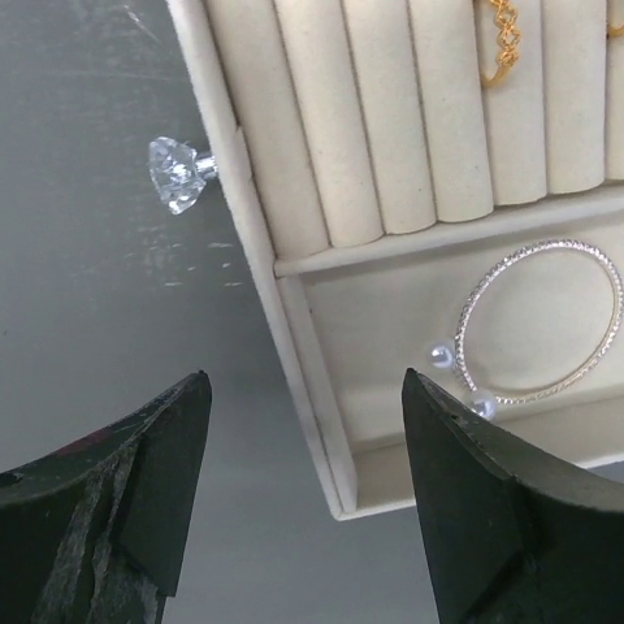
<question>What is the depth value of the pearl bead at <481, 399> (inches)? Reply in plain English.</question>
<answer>The distance from the camera to the pearl bead at <481, 399> is 6.9 in.</answer>
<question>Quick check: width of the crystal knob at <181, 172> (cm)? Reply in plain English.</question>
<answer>The crystal knob at <181, 172> is approximately 1.9 cm in width.</answer>
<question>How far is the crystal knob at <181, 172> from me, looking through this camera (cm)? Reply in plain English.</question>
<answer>The distance between the lens and the crystal knob at <181, 172> is 14.1 cm.</answer>
